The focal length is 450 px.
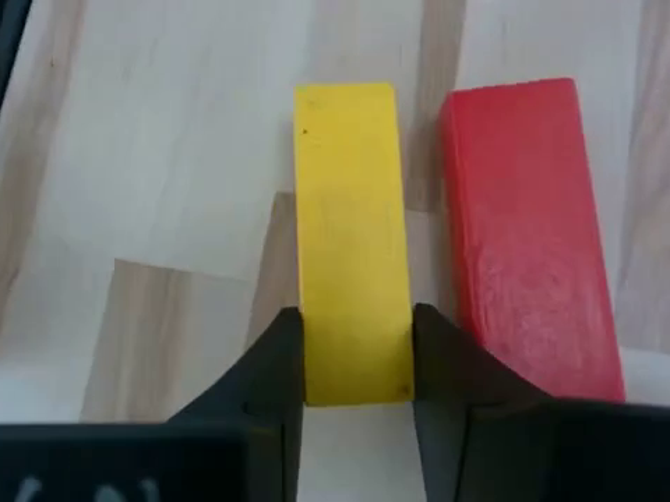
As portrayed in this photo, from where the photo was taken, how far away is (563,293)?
0.10 m

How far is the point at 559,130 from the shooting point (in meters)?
0.11

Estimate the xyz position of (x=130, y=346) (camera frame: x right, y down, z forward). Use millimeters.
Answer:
(-56, 26, 119)

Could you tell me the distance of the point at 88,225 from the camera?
0.407 ft

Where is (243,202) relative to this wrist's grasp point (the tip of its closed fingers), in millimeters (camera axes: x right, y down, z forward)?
(-27, -32, 12)

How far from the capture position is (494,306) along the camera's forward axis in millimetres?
102

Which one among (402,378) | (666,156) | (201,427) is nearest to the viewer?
(201,427)

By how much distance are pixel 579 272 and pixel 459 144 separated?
3.9cm

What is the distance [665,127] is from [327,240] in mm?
89

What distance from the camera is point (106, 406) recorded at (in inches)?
4.61

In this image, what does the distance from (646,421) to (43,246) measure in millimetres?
140

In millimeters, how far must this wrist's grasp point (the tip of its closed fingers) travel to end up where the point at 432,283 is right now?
26

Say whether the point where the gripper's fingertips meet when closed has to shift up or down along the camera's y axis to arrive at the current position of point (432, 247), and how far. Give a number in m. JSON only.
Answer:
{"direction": "up", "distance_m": 0.020}

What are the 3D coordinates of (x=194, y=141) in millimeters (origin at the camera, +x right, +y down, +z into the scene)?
(-40, -31, 125)

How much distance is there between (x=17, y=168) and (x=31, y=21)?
0.05m

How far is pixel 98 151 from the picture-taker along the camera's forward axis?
127 mm

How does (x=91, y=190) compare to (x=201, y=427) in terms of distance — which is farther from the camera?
(x=91, y=190)

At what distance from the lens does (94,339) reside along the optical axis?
12.0 cm

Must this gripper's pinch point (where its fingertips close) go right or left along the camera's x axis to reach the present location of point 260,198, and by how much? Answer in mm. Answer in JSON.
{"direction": "left", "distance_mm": 22}

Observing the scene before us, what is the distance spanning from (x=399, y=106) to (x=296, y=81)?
0.097 ft

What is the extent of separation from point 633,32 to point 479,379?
105 mm

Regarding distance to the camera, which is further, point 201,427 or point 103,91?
point 103,91

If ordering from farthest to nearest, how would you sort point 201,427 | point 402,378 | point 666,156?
1. point 666,156
2. point 402,378
3. point 201,427

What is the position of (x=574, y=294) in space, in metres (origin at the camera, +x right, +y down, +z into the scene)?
(0.052, 0.010, 0.101)

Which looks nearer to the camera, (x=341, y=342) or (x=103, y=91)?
(x=341, y=342)

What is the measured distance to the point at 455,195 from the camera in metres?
0.11

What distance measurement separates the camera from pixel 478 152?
4.17 inches
